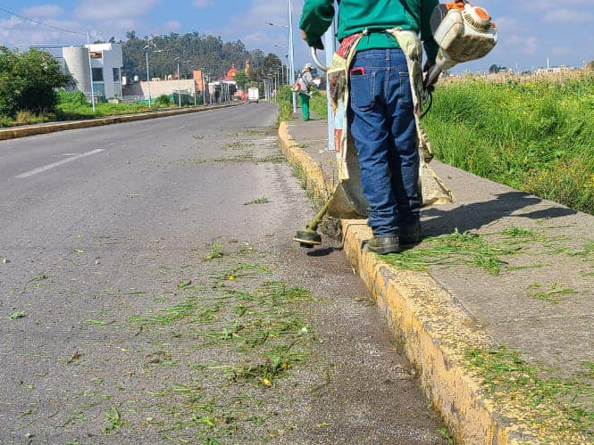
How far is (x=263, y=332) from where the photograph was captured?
3504 mm

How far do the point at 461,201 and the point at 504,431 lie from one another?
3.68 meters

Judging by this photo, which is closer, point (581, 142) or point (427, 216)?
point (427, 216)

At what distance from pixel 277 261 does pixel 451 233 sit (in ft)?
3.94

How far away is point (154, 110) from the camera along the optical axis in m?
59.0

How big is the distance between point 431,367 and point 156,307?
177 cm

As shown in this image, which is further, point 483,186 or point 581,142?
point 581,142

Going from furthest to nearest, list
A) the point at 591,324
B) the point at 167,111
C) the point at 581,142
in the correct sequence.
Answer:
the point at 167,111, the point at 581,142, the point at 591,324

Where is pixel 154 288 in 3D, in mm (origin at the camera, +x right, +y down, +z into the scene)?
(-819, 376, 4314)

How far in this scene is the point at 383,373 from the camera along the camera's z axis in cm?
299

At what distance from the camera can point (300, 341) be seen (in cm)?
339

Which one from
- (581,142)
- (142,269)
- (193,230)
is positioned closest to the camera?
(142,269)

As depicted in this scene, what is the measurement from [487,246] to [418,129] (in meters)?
0.73

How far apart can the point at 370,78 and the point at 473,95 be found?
10392 mm

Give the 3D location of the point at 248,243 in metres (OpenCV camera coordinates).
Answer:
(-0.36, 0.15, 5.61)

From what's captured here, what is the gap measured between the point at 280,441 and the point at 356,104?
207 centimetres

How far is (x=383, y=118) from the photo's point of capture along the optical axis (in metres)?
3.98

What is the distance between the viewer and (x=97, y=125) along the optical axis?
3040cm

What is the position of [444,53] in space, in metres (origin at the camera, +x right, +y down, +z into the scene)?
(0.81, -0.93, 4.06)

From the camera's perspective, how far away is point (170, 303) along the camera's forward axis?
13.1 ft

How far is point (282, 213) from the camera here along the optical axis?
694 centimetres

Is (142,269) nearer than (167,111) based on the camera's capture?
Yes

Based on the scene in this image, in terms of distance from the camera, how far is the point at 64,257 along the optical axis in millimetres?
5153
